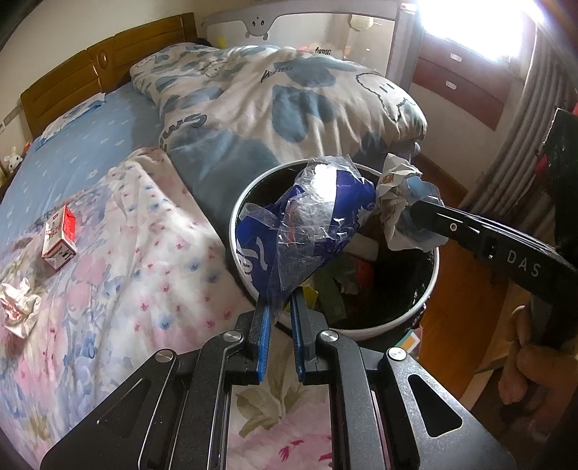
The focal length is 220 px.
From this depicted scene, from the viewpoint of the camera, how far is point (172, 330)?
0.151 m

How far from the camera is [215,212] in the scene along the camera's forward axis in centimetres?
27.1

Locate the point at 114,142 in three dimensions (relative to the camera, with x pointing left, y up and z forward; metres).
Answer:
(0.544, 0.314, 0.544)

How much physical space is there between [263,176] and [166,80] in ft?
2.895

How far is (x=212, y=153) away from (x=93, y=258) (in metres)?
0.207

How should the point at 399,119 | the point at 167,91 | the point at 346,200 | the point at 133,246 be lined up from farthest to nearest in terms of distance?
the point at 167,91, the point at 399,119, the point at 133,246, the point at 346,200

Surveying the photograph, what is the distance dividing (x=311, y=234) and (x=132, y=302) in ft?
0.546

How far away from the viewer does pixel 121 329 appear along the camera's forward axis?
146 millimetres

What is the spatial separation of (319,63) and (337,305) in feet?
1.713

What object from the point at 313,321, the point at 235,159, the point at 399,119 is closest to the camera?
the point at 313,321

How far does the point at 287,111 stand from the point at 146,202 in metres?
0.241

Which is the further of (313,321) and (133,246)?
(133,246)

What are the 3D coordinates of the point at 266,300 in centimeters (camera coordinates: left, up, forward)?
(0.6, -3.0, 10.4)

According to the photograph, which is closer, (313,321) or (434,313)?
(313,321)

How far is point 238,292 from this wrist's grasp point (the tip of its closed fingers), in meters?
0.053

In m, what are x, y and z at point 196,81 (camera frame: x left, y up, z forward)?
(0.277, 0.524, 0.580)

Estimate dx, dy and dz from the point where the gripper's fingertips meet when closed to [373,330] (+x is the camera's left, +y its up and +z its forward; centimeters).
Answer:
(-6.6, -3.0, 0.4)

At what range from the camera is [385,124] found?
34.0cm

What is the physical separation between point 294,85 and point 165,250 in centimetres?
36.3

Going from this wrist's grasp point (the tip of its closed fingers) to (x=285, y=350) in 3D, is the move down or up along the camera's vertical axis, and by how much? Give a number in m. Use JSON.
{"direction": "down", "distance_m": 0.045}

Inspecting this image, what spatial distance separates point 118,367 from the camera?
12.6 cm

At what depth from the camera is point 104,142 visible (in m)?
0.561

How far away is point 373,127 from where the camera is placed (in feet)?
1.085

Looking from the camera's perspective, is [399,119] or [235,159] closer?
[235,159]

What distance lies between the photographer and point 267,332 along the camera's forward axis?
0.279 ft

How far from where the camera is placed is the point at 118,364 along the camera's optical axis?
0.418 feet

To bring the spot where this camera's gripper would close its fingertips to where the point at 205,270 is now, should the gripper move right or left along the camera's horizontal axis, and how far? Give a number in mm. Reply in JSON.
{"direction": "left", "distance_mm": 63}
